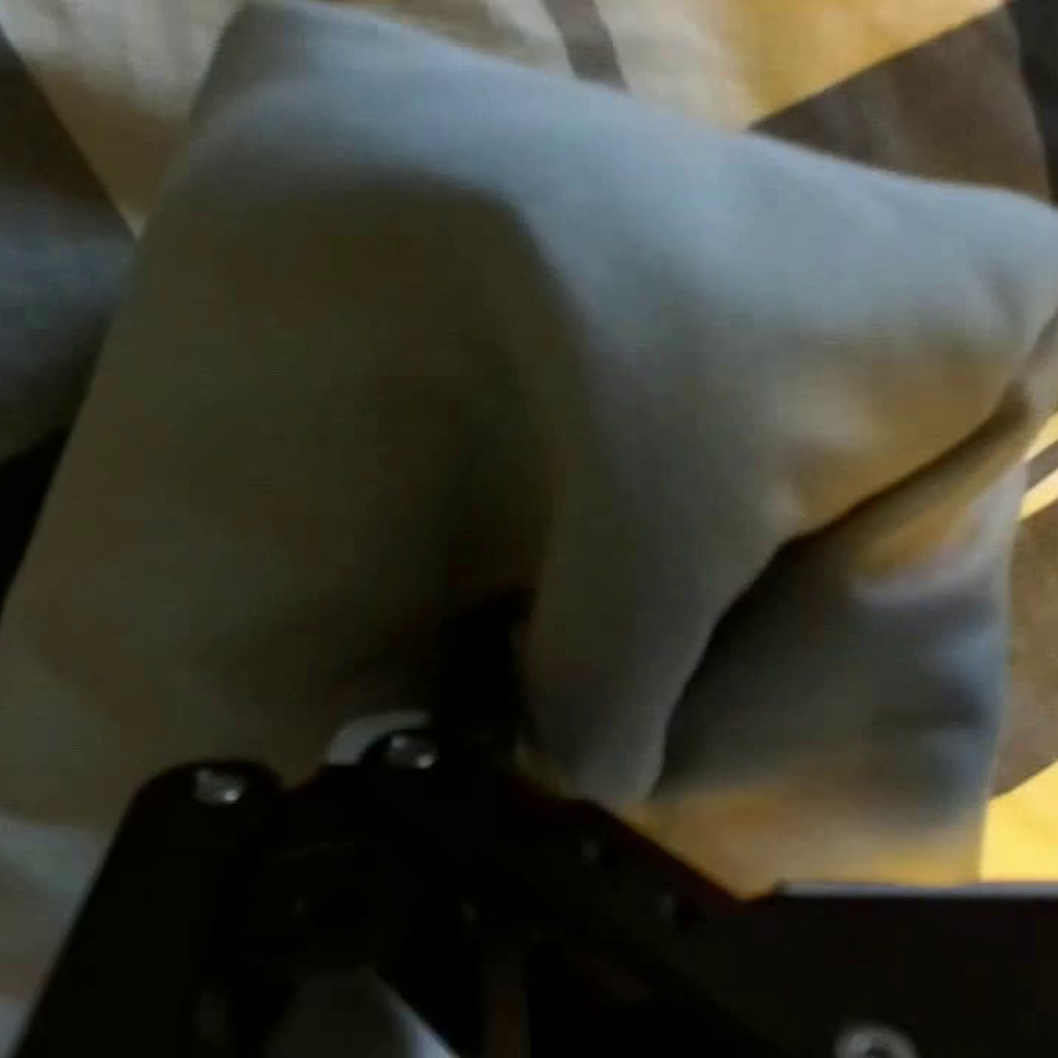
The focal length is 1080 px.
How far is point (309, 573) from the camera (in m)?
0.134
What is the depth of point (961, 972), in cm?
8.7
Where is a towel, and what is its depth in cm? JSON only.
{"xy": [592, 369], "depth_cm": 11.3}
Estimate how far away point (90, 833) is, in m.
0.144
